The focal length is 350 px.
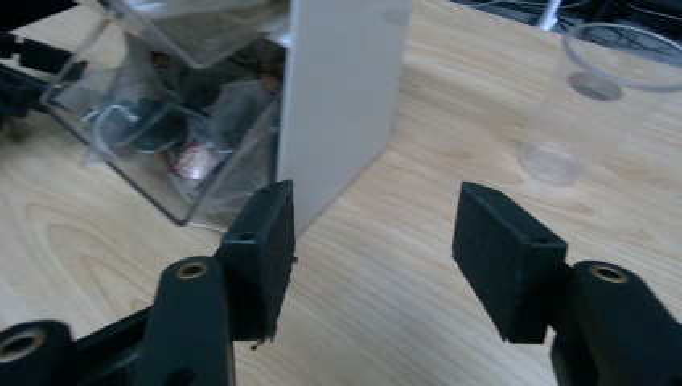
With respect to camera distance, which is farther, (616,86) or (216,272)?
(616,86)

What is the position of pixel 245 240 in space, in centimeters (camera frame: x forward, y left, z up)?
(7.1, 1.9, -1.0)

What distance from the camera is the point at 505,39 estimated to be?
39.2 cm

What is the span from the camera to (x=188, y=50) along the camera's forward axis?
0.11 m

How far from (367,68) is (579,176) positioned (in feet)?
0.59

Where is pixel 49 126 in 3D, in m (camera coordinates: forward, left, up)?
(0.291, 0.244, 0.056)

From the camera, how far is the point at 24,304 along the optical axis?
199mm

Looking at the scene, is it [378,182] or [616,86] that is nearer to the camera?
[616,86]

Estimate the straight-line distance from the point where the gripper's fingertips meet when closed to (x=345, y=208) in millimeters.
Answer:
132

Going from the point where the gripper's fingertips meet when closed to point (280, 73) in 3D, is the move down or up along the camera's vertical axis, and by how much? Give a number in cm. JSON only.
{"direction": "up", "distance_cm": 6.5}

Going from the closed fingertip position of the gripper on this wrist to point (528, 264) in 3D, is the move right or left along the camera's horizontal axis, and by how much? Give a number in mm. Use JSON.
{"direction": "right", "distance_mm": 30}

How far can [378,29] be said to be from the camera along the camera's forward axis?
178 mm

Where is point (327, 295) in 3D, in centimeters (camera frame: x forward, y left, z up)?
(20.5, 0.8, -6.0)

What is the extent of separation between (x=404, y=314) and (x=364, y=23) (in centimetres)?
15.5

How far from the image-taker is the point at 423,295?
206 millimetres

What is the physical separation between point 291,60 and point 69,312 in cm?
18.9

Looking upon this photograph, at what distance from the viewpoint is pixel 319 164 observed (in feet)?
0.66

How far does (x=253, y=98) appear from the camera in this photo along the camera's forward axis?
0.497 feet

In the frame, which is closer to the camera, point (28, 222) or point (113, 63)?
point (28, 222)

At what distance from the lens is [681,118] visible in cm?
31.0

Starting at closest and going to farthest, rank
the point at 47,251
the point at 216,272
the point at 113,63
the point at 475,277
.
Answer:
the point at 216,272 → the point at 475,277 → the point at 47,251 → the point at 113,63

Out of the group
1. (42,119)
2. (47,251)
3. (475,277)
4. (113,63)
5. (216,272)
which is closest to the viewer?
(216,272)

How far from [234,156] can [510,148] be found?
226 mm

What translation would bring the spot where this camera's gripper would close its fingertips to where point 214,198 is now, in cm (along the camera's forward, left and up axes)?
(4.1, 6.4, 0.4)

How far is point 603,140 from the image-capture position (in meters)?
0.22

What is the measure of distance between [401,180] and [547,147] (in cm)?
10.4

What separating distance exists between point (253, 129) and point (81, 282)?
0.15 m
